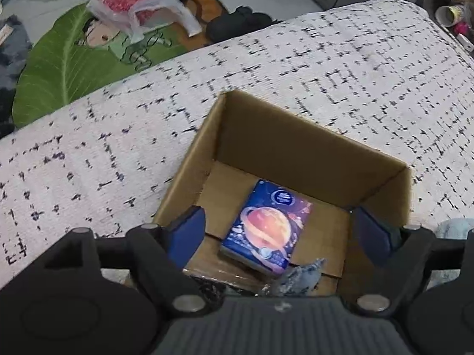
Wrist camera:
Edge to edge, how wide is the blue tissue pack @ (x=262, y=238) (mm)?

About 50 mm.

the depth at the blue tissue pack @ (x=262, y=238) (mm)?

About 232 mm.

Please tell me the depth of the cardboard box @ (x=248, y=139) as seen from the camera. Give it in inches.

About 10.1 in.

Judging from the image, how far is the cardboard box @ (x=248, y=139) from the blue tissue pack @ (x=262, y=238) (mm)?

About 81 mm.

